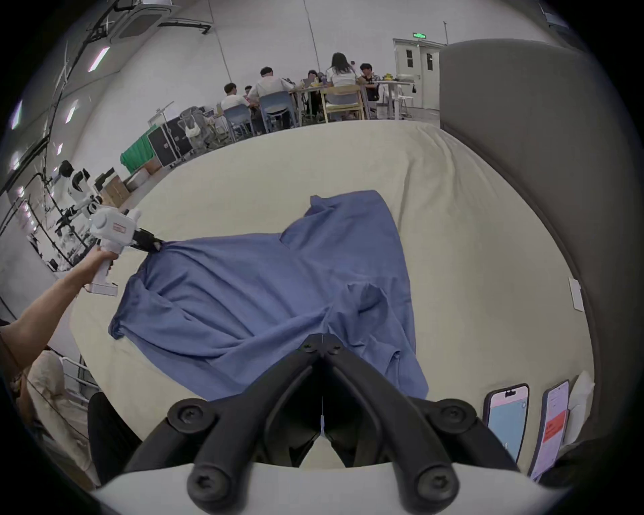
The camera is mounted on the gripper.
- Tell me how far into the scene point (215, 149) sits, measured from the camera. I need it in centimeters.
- about 321cm
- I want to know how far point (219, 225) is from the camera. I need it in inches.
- about 17in
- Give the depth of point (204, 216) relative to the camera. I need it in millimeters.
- about 484mm
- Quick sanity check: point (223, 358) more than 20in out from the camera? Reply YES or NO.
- NO
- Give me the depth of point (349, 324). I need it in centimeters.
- about 19cm
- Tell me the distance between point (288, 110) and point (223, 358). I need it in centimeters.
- about 322cm
